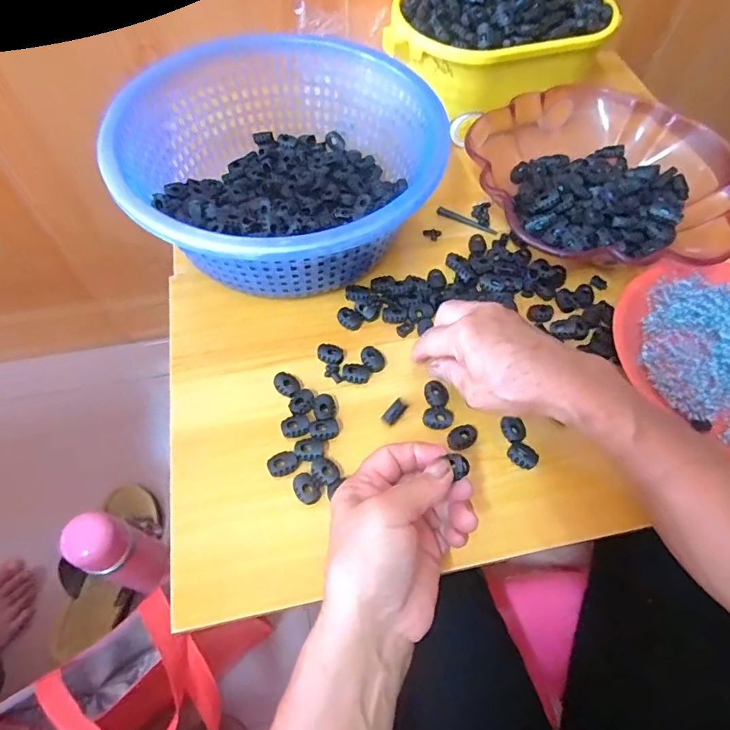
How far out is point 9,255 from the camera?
29.57 inches

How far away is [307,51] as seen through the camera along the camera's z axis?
1.562ft

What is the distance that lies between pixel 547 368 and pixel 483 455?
96 millimetres

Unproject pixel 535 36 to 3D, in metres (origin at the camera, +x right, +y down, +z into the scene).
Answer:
(0.167, -0.322, 0.478)

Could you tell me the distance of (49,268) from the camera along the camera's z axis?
80.3 cm

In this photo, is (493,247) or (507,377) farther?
(493,247)

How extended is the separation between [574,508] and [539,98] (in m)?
0.417

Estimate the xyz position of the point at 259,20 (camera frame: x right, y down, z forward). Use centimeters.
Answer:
(-11.9, -39.2, 55.4)

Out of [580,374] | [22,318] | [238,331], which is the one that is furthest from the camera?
[22,318]

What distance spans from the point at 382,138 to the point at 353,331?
213 millimetres

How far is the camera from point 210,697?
18.33 inches

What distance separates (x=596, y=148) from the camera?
532 mm

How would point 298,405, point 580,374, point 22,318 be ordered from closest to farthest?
point 580,374, point 298,405, point 22,318

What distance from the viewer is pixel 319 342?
1.356 ft

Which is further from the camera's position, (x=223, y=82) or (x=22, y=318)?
(x=22, y=318)

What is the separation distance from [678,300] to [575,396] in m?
0.208

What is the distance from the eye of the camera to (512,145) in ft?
1.720

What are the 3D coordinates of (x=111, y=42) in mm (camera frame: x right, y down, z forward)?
(-282, -358, 541)

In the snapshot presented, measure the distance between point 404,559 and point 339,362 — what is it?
0.614ft

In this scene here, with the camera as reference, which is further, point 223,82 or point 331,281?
point 223,82

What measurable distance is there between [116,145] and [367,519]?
35.1 cm

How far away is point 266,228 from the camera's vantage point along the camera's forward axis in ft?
1.273

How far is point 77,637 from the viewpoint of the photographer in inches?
27.02
